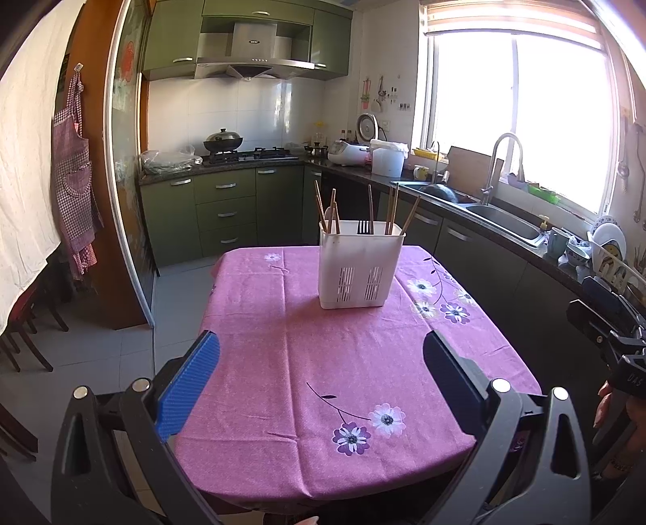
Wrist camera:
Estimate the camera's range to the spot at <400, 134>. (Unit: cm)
That's 162.9 centimeters.
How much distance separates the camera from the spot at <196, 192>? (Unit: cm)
About 156.1 centimeters.
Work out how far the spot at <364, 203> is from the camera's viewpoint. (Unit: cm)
Estimated at 136.5 centimeters.
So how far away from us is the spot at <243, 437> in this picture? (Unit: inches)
9.6 inches or so.
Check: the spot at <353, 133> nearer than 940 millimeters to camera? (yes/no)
no
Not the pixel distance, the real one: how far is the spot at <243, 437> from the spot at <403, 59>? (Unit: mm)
Close to 2206 millimeters.
